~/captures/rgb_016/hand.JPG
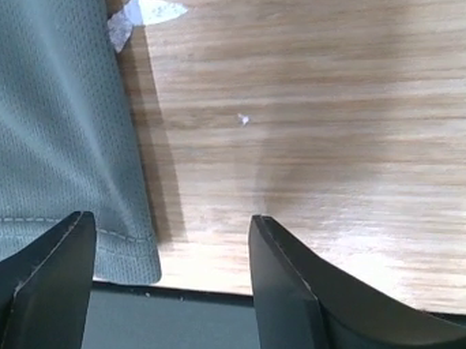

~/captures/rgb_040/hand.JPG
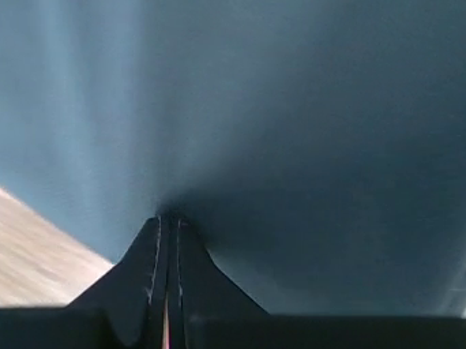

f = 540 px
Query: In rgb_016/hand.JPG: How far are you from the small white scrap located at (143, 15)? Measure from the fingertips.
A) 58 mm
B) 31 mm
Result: A)
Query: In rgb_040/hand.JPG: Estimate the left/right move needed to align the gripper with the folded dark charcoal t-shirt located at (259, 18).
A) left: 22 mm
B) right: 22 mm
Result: B)
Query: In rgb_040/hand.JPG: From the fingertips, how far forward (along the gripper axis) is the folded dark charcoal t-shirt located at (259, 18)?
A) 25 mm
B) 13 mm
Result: A)
